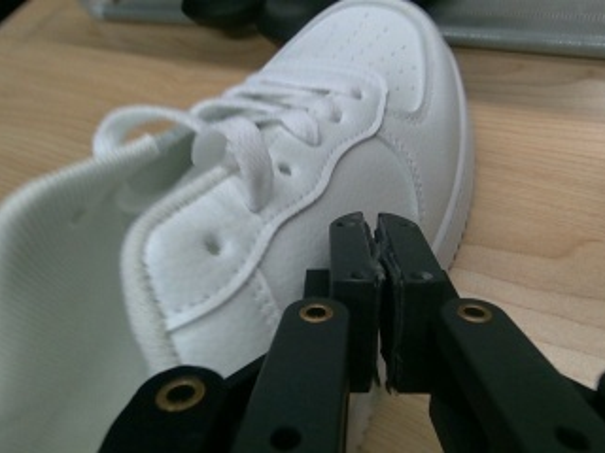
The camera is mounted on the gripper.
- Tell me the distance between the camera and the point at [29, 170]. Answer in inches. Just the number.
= 12.2
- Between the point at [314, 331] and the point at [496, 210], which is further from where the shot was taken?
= point at [496, 210]
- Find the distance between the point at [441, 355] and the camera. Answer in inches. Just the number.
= 2.8
